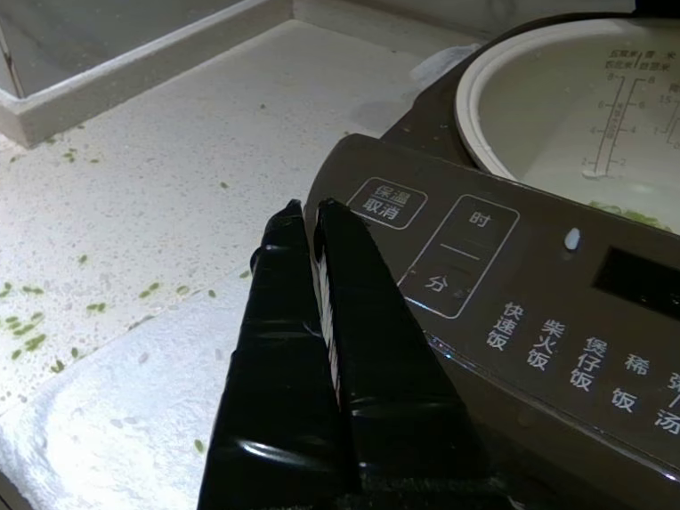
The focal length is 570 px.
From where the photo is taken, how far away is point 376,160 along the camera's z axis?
8.03 inches

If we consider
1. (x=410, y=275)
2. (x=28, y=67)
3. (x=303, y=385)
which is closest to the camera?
(x=303, y=385)

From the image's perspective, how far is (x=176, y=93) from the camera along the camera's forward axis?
24.75 inches

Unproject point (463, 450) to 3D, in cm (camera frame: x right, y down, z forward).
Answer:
(1.6, 2.6, 7.8)

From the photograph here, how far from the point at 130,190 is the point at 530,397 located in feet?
1.424

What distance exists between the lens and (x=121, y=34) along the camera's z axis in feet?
1.926

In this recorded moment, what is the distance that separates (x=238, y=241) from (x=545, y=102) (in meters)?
0.239

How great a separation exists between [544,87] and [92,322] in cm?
33.3

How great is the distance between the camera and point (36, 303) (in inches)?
15.71

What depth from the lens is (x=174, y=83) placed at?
642 mm

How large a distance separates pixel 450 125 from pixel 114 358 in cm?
25.1

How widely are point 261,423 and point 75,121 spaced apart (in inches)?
22.67

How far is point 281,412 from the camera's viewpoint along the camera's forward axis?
0.083 m

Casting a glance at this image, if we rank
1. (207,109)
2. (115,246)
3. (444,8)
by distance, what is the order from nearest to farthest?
(115,246)
(207,109)
(444,8)

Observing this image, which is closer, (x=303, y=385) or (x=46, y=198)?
(x=303, y=385)

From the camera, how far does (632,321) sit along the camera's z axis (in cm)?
15.7

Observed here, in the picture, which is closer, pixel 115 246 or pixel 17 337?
pixel 17 337

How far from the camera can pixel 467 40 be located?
667mm

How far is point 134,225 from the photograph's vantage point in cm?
46.6

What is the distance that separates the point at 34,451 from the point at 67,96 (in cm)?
37.1

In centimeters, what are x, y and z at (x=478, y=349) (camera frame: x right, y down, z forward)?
(3.5, 2.4, 15.3)

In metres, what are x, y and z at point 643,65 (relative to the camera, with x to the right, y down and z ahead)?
(0.184, -0.116, 0.375)

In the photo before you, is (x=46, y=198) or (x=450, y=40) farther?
(x=450, y=40)
